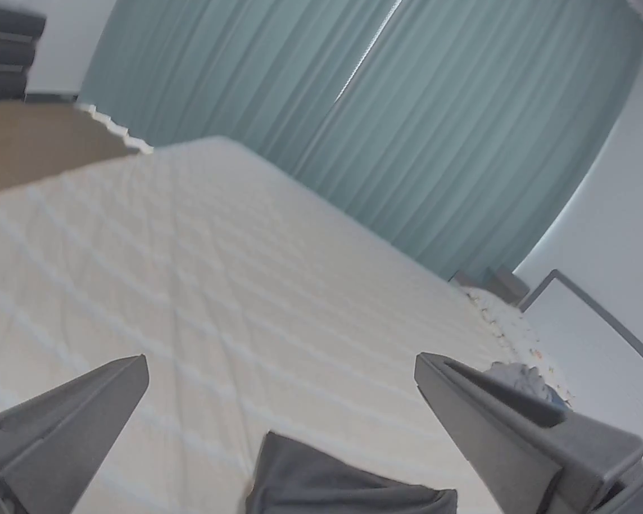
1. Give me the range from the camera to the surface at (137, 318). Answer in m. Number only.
0.331
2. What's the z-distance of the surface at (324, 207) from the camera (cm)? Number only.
133.8
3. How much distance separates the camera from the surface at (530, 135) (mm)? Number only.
1524
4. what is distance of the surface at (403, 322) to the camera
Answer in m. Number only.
0.852
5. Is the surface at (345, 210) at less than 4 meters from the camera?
yes
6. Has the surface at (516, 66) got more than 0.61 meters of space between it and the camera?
yes
